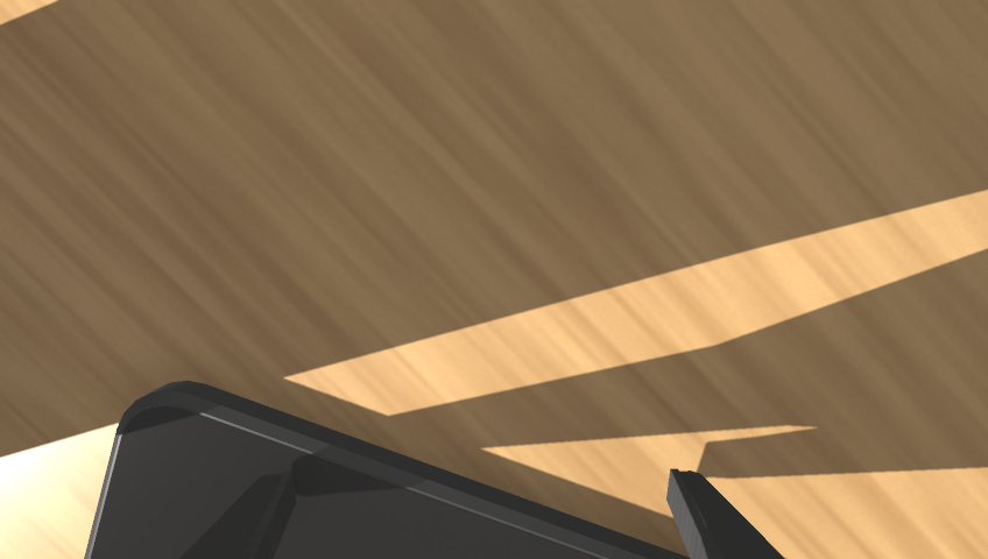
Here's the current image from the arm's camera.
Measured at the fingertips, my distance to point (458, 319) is 2.7 centimeters.
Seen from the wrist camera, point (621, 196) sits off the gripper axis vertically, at 4.4 centimeters up.
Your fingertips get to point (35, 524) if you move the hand 8.3 centimeters to the left, 1.7 centimeters down and 1.1 centimeters forward.
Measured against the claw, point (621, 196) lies right.
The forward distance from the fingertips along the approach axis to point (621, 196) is 1.5 centimeters.
